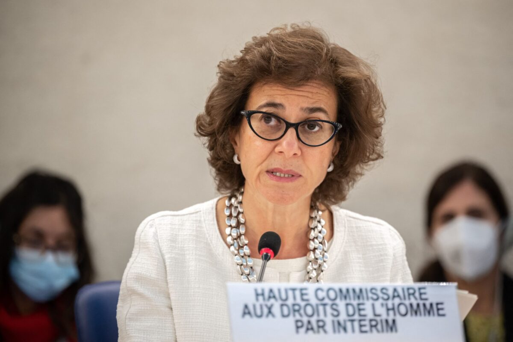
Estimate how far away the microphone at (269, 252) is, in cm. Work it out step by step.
Edge pixels: (274, 231), (257, 282)
Real size across the view ≈ 7.0 cm
Apparent size = sqrt((274 - 257)^2 + (282 - 231)^2) = 54 px
Focal length ≈ 1660 px
Depth = focal length * real size / apparent size = 1660 * 7.0 / 54 = 215.2 cm
